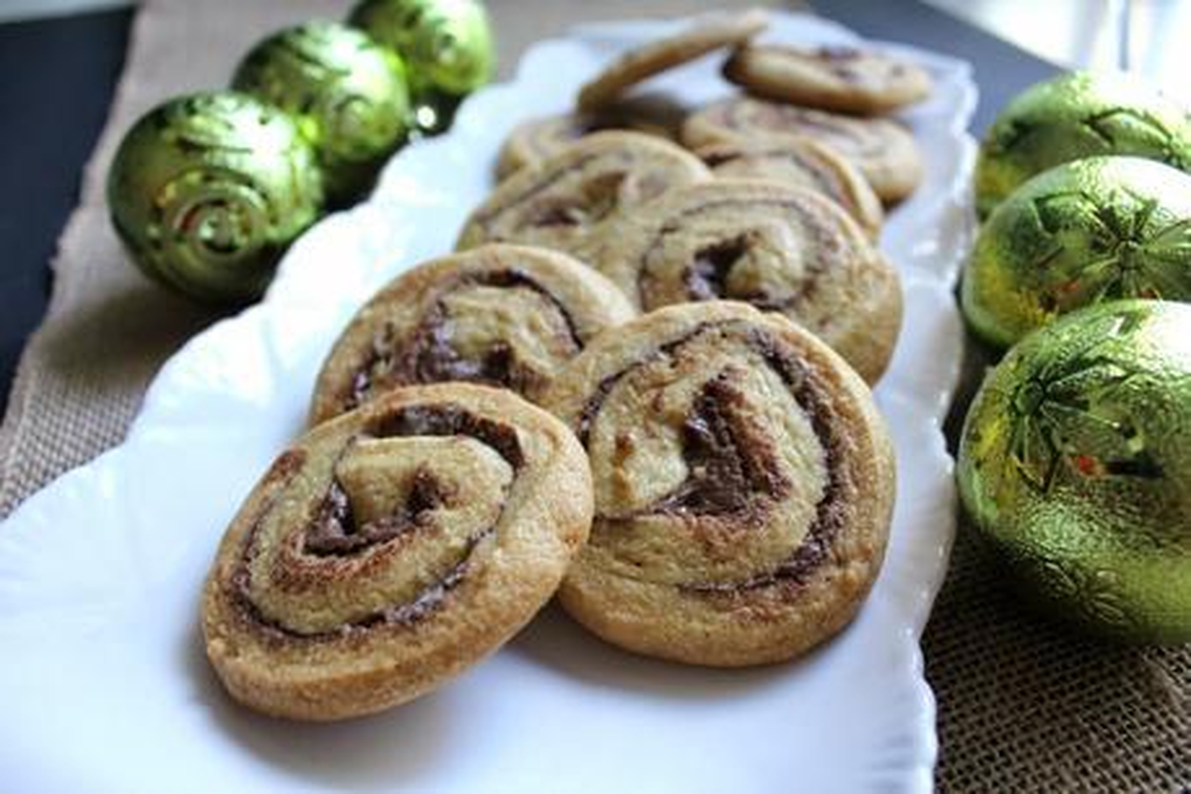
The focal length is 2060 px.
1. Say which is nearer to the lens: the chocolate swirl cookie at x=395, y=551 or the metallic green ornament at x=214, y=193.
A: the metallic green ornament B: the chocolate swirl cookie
B: the chocolate swirl cookie
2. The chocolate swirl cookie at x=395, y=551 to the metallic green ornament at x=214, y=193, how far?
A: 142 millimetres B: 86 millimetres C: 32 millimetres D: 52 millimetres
A: 142 millimetres
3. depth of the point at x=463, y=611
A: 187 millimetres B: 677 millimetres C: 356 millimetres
C: 356 millimetres
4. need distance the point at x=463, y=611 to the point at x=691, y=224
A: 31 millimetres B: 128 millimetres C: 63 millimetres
B: 128 millimetres
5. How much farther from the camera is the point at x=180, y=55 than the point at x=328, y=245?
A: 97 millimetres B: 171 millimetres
B: 171 millimetres
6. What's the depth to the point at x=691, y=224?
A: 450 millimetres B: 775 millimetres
A: 450 millimetres
